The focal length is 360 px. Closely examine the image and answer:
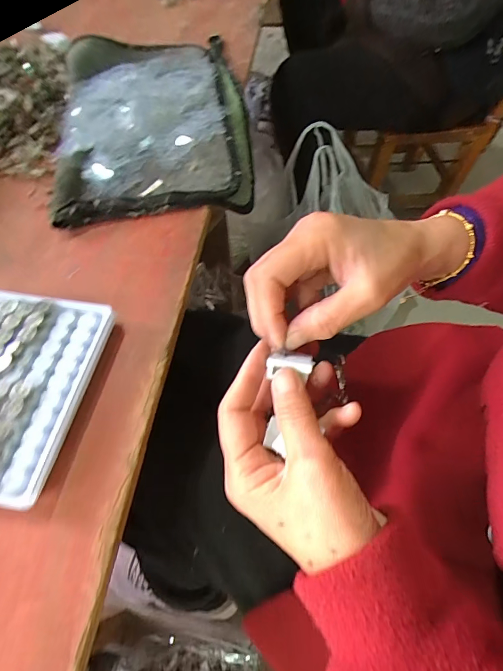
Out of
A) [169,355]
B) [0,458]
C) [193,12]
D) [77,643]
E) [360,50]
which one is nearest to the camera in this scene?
[77,643]

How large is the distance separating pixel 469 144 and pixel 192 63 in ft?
2.586

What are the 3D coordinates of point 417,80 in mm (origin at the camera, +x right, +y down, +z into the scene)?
(319, -487, 689)

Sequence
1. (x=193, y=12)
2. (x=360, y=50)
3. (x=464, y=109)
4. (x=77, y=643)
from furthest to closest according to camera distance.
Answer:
(x=464, y=109) → (x=360, y=50) → (x=193, y=12) → (x=77, y=643)

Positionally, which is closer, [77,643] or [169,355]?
[77,643]

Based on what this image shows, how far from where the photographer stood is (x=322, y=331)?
0.690 feet

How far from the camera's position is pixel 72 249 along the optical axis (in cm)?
30.5

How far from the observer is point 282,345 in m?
0.215

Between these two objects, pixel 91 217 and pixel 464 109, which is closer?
pixel 91 217

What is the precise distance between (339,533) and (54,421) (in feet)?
0.565

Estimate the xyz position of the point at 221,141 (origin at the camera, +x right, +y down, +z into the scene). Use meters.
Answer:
(-0.030, -0.196, 0.364)

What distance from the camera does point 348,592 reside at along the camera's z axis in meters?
0.154

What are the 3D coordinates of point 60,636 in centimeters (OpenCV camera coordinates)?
(-9.3, 14.7, 17.6)

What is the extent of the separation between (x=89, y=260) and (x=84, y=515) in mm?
197

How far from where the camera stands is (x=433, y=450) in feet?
0.913

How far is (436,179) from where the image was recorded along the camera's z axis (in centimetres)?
101.5

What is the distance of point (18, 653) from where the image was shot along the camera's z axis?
17.3cm

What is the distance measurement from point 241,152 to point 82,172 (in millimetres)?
157

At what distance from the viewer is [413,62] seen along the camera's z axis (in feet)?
2.184

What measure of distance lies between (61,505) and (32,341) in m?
0.106

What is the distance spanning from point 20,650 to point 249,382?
0.555 feet

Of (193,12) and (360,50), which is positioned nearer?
(193,12)

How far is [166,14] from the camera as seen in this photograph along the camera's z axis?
531 mm
